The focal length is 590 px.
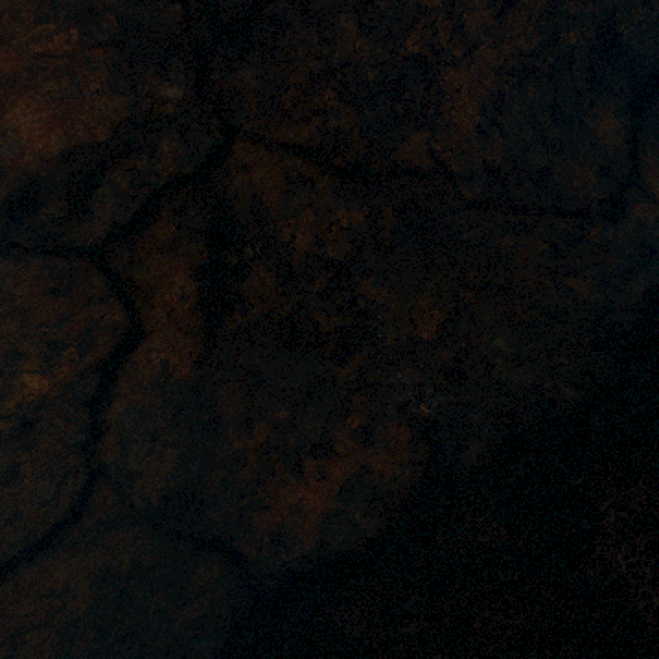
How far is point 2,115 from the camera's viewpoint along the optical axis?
3.60 m

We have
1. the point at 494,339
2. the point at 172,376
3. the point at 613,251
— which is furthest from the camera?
the point at 613,251

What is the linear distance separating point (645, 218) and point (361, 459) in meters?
2.87

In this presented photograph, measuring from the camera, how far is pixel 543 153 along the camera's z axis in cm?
457

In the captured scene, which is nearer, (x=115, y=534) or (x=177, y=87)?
(x=115, y=534)

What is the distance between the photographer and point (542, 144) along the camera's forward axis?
4595 mm

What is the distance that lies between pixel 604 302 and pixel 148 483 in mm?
3109

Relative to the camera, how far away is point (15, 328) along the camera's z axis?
11.2 ft

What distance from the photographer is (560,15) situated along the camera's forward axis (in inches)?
183

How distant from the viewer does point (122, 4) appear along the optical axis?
374cm

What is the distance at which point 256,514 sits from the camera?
3.63 metres

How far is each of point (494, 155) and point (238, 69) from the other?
2.01 metres

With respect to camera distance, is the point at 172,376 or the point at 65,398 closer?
the point at 65,398

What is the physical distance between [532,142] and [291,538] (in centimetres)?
347

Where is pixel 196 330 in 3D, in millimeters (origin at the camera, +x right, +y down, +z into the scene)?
(-835, 7, 3820)

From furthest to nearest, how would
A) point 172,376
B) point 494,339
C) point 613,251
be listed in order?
point 613,251
point 172,376
point 494,339

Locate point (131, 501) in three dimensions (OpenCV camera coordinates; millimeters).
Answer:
(-1171, 1033, 3625)

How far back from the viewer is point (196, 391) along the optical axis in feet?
12.4

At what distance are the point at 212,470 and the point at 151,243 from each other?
1469mm

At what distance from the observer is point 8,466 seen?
11.4ft

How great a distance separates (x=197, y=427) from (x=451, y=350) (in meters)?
1.66

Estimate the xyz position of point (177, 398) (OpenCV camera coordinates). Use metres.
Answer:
(-0.93, 0.43, 3.74)

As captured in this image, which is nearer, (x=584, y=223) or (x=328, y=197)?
(x=328, y=197)
